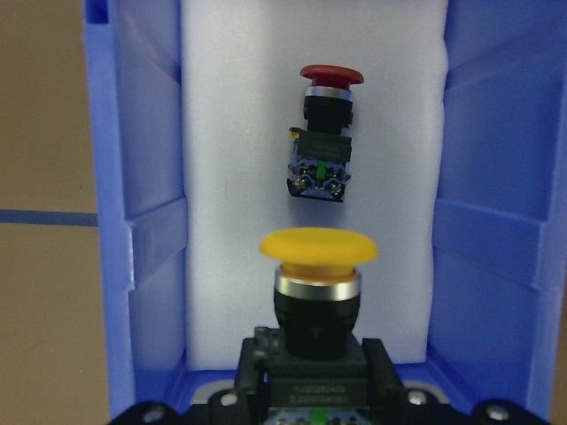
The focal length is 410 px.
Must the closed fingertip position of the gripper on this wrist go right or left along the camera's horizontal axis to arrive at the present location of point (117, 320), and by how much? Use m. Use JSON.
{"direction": "left", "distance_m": 0.092}

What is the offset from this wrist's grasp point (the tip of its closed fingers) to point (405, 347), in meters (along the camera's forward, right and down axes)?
(0.150, 0.078, 0.043)

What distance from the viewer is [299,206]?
11.56 inches

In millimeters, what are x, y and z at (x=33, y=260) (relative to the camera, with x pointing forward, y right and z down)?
(316, -194, 36)

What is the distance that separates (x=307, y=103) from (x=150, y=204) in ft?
0.38

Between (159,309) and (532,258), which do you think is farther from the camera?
(159,309)

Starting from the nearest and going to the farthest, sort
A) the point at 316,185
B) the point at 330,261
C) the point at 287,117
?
the point at 330,261
the point at 316,185
the point at 287,117

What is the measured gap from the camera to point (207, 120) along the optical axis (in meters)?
0.28

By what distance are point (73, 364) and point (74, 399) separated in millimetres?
31

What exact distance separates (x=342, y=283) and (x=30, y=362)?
30.7 cm

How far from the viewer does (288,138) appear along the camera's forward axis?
28.6 centimetres

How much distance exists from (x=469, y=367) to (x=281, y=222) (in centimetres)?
15.1

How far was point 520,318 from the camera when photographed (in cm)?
20.6

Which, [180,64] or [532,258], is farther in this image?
[180,64]

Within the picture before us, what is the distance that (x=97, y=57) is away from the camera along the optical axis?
0.579 feet

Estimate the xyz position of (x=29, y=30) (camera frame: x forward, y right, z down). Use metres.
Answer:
(0.294, -0.185, -0.133)

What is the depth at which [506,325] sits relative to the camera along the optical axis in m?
0.22

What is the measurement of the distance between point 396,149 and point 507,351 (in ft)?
0.48

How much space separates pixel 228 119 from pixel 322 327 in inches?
7.32

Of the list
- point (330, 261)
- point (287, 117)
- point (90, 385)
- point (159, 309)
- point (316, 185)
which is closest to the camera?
point (330, 261)

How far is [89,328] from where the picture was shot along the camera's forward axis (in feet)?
1.07

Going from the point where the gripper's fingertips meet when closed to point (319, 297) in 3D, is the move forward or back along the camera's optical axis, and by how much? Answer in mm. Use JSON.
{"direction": "back", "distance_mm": 25}

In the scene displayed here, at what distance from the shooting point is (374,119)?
0.29m

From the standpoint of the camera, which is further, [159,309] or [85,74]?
[85,74]

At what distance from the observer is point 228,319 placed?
301mm

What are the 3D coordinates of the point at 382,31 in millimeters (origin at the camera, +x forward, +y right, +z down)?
(279, 65, -124)

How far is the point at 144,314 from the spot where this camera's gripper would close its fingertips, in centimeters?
10.1
